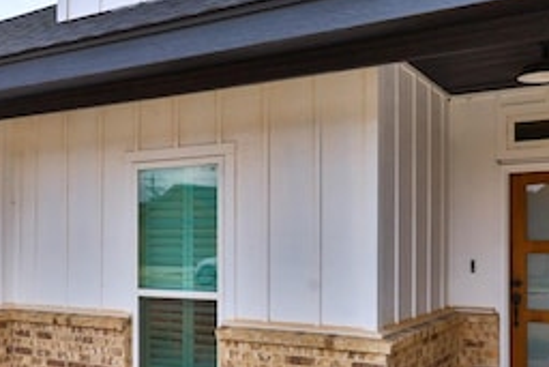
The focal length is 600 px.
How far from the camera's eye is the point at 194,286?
510 centimetres

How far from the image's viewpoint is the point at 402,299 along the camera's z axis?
472cm

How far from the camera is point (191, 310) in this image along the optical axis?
510 centimetres

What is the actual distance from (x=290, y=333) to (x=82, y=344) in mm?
2189

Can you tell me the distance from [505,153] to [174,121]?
120 inches

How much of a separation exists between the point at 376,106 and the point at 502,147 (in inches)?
76.3

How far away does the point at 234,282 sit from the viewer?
4.85m

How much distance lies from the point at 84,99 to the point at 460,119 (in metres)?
3.49

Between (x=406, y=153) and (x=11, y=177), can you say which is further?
(x=11, y=177)

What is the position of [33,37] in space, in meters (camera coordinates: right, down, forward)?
(-2.17, -1.29, 5.43)

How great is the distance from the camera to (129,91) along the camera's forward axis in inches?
183

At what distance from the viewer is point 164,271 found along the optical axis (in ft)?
17.3

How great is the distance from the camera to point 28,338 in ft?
19.0

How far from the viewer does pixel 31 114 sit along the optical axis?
17.0ft

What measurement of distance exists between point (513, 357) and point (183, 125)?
3.68 metres

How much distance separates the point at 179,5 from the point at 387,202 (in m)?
2.26

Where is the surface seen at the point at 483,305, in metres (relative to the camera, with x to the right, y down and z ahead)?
(1.96, 1.17, 5.68)

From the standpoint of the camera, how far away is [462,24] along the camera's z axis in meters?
3.44

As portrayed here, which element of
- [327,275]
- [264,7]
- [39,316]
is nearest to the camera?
[264,7]

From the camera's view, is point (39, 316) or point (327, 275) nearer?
point (327, 275)

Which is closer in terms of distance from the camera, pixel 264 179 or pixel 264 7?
pixel 264 7

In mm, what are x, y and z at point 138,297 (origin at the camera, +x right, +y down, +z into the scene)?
(-1242, 1041, 5336)

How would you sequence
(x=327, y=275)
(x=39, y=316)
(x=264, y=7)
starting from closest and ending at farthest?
(x=264, y=7), (x=327, y=275), (x=39, y=316)
